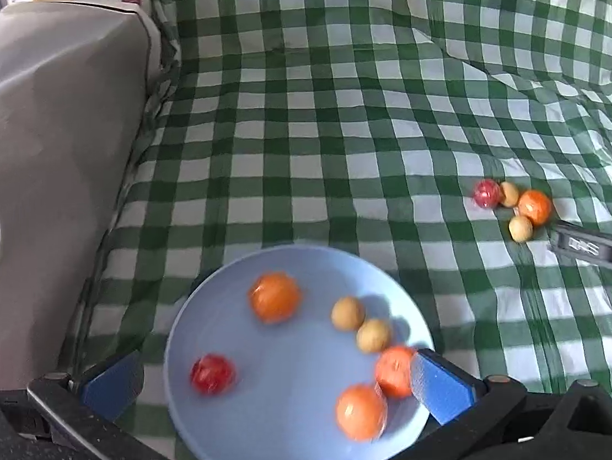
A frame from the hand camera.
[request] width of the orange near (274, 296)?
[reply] About 3.8 centimeters
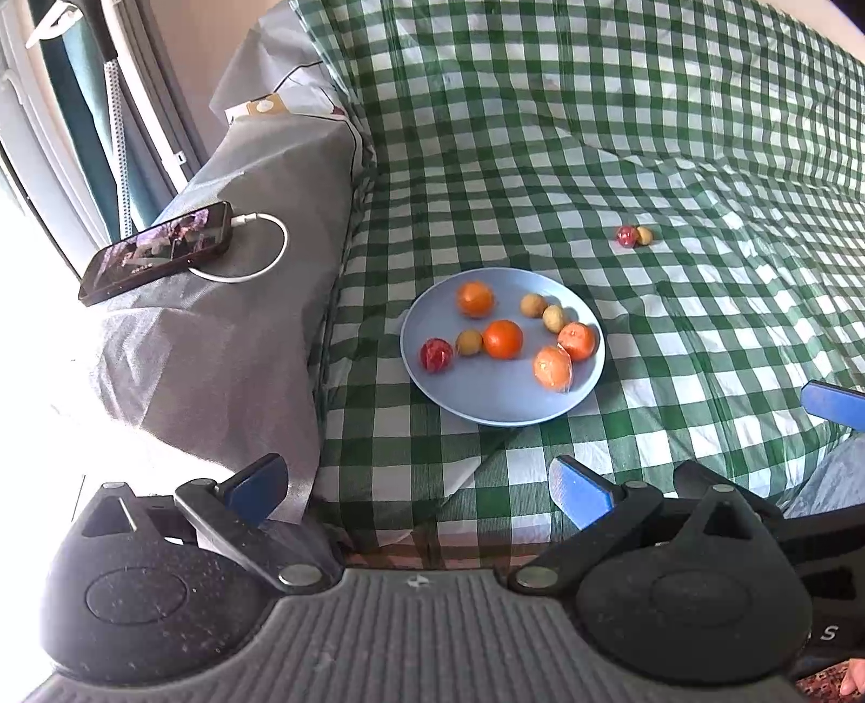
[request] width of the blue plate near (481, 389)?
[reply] About 19.6 centimeters
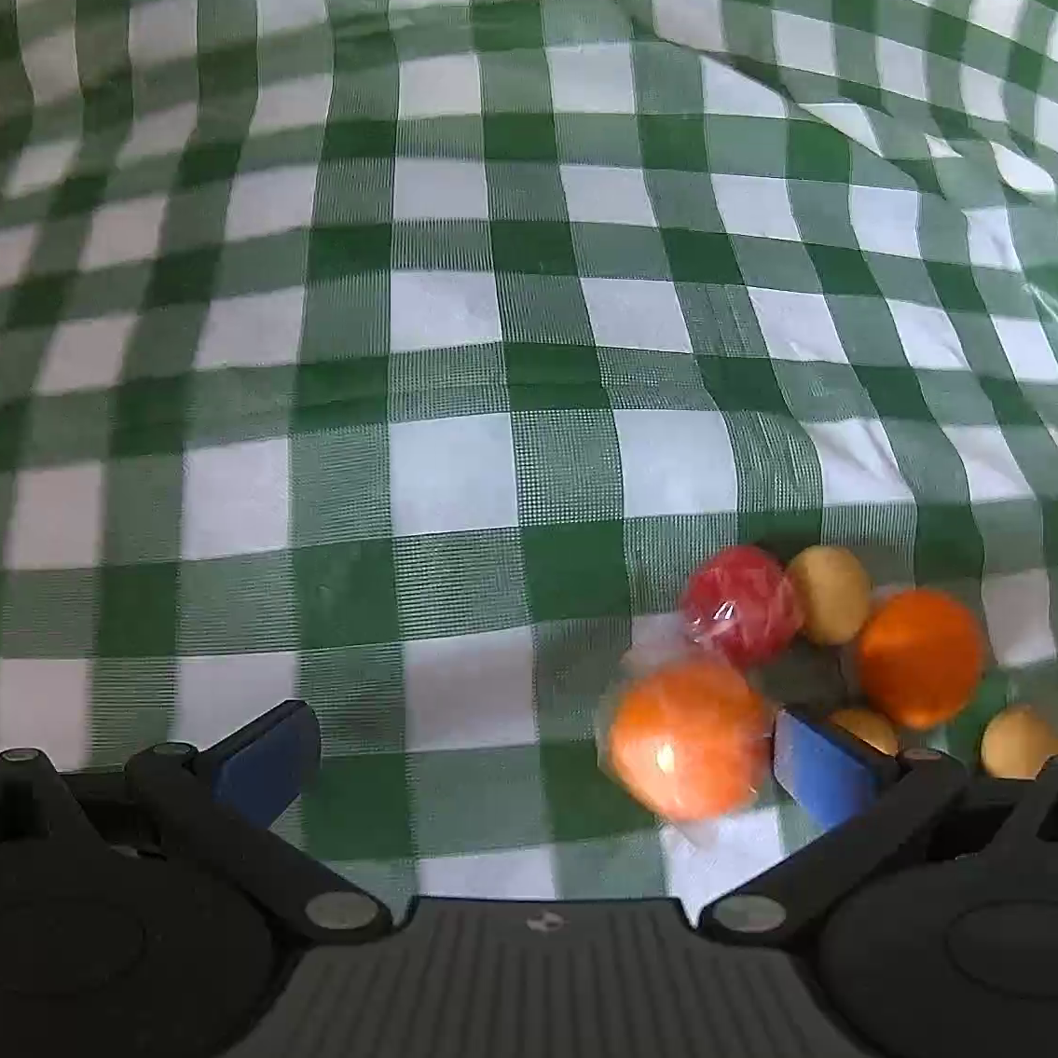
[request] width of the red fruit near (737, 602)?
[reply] About 3.0 centimeters
